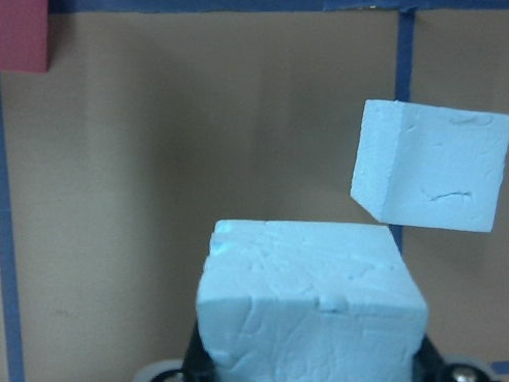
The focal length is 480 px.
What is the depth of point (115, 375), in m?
0.30
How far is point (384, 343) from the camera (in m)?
0.12
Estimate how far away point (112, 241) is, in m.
0.29
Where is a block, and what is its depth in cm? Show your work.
Position in the image: (313, 307)
Edges: (198, 313), (426, 313)
Span in pixels = 426 - 198 = 228 px
Physical span ≈ 5.7 cm
Distance from the camera = focal length · physical span / span in pixels = 480 · 5.7 / 228 = 12.0 cm
